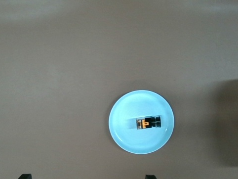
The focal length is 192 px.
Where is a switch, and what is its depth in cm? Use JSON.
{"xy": [148, 123], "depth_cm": 52.7}
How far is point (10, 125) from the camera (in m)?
0.588
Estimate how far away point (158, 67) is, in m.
0.545
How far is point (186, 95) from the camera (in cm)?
55.0
